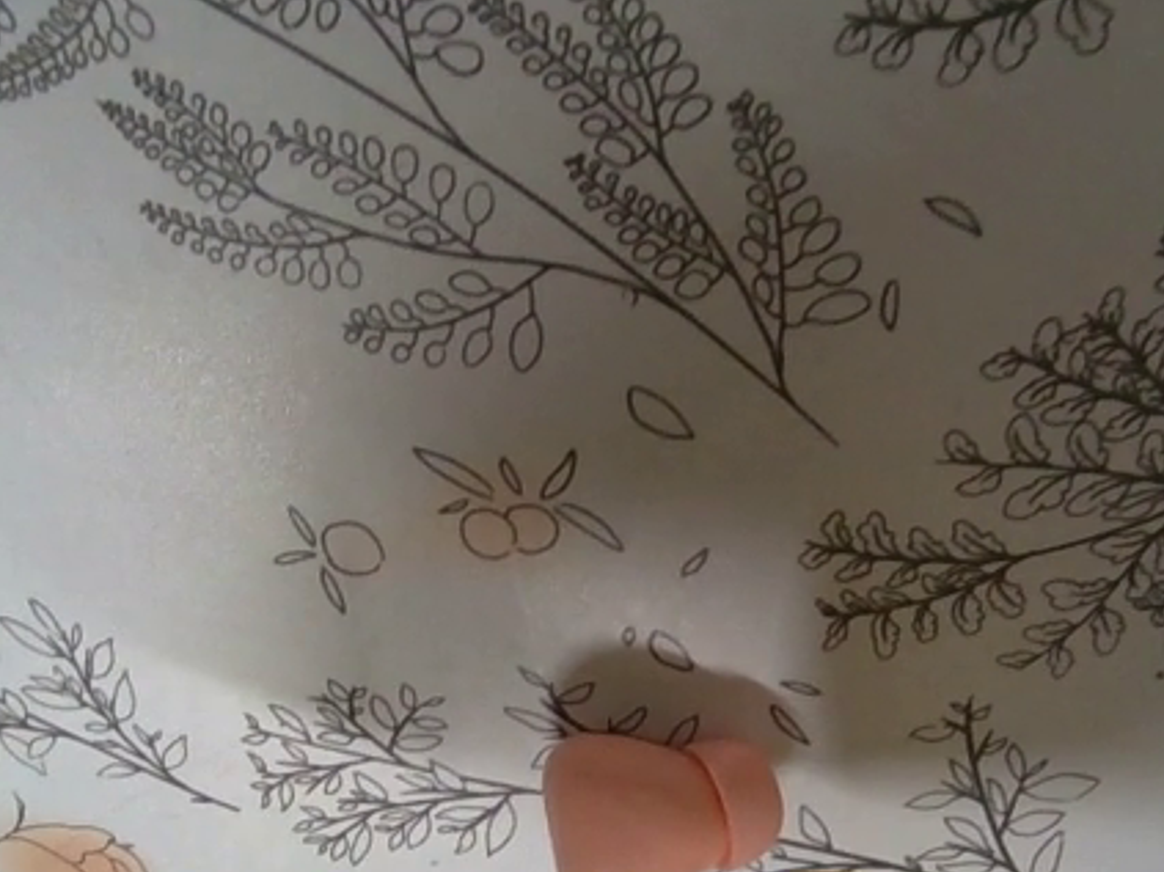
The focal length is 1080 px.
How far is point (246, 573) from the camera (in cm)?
10.1
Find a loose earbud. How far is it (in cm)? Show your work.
Pixel: (659, 826)
Opposite edges: (554, 854), (766, 854)
Apparent size = 766 - 554 = 212 px
True size: about 2.1 cm
Depth = focal length * true size / apparent size = 1080 * 2.1 / 212 = 10.7 cm
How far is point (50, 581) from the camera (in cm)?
10.3
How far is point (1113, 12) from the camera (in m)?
0.07
